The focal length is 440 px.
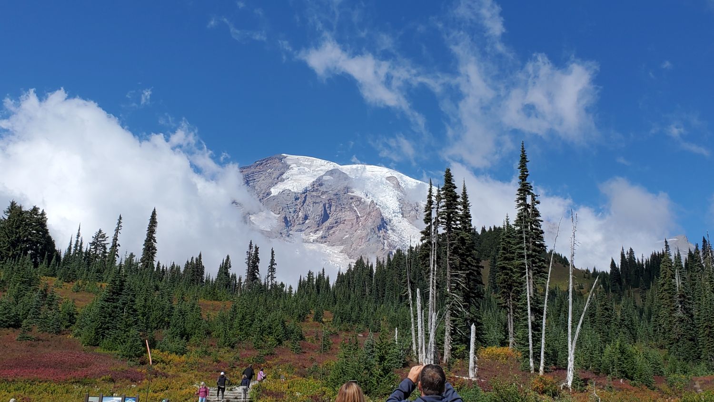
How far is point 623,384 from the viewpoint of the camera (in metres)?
34.8

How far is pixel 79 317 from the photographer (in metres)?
43.3

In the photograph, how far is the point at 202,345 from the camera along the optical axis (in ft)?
146

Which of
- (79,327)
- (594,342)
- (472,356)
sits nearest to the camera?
(472,356)

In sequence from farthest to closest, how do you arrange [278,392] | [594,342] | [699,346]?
[699,346] > [594,342] > [278,392]

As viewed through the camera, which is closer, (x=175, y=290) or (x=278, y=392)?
(x=278, y=392)

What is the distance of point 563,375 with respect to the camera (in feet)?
113

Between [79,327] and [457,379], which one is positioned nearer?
[457,379]

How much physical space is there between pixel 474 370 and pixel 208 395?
59.3ft

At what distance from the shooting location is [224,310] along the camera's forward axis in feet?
197

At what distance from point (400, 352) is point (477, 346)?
1212 centimetres

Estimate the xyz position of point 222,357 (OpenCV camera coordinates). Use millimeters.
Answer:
(-12272, 14314, 40531)

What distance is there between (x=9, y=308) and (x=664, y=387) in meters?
59.0

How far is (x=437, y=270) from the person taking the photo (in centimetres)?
4178

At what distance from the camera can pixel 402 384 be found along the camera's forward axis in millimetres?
5691

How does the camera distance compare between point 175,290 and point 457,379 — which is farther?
point 175,290

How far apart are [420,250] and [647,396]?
19892mm

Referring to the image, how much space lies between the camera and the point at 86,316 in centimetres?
4184

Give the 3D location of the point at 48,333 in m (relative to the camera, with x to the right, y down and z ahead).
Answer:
(-27.98, 11.99, 40.31)

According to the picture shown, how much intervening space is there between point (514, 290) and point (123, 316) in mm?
38347

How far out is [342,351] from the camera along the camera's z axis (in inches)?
1155

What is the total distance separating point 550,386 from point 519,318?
23531 millimetres

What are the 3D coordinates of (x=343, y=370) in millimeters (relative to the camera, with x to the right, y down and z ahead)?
(-778, 9698, 25453)
